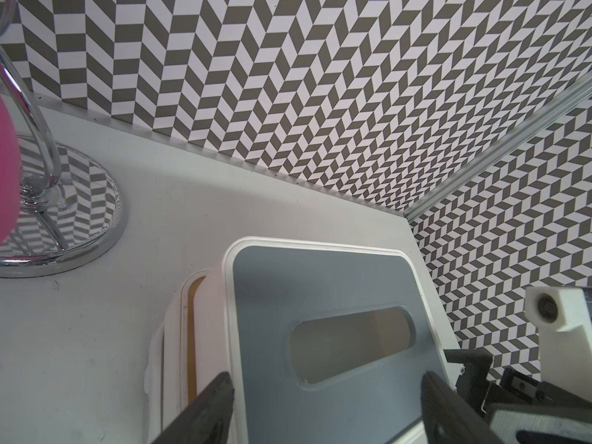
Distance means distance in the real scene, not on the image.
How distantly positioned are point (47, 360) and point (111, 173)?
0.208 metres

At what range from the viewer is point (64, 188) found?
11.51 inches

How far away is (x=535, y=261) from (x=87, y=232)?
0.839 meters

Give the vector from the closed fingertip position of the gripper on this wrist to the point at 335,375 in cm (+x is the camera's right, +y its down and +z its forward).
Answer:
(1.9, 3.8, 6.3)

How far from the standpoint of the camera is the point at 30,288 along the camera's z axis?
0.817 feet

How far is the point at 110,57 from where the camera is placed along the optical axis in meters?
0.335

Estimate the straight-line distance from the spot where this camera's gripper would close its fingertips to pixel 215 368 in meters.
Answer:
0.059

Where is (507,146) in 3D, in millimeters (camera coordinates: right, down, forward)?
(545, -183, 613)

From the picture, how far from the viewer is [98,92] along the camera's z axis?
0.363 meters

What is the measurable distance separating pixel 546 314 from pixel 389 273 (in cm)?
12.4

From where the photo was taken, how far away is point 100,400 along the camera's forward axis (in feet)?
0.762

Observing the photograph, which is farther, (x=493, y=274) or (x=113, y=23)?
(x=493, y=274)

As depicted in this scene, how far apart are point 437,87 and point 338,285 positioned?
461 mm

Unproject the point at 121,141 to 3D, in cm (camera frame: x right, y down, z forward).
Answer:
(-24.7, -10.6, 37.9)

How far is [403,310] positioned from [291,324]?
0.109m

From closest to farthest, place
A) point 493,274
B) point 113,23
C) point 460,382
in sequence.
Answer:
point 460,382, point 113,23, point 493,274

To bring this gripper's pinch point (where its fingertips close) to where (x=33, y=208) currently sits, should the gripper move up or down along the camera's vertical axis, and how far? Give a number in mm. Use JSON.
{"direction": "up", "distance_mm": 67}

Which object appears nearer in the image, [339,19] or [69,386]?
[69,386]

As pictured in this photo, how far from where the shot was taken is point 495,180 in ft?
2.100

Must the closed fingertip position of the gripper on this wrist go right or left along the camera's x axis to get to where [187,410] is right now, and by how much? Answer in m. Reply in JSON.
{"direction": "left", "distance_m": 0.038}

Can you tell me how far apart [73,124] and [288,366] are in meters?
0.422

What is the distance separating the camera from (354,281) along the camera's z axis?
185 millimetres

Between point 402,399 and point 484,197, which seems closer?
point 402,399

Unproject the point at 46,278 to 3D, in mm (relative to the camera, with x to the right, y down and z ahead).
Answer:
(-243, 53, 258)

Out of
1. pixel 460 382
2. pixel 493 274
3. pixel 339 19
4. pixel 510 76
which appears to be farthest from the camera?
pixel 493 274

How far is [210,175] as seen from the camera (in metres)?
0.446

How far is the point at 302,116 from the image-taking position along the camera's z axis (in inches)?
17.87
